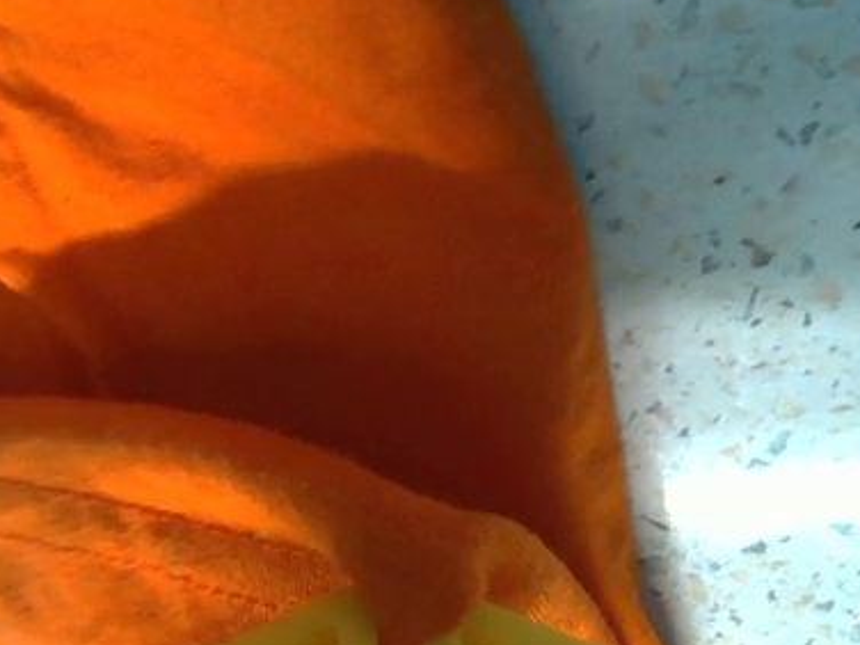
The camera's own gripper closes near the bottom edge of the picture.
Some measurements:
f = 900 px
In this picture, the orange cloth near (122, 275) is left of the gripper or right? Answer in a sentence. Relative to the gripper, the orange cloth near (122, 275) is on the left.
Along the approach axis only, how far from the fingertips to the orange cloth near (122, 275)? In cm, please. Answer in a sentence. Measured along the approach axis, the fingertips are short of the orange cloth near (122, 275) by 6 cm.
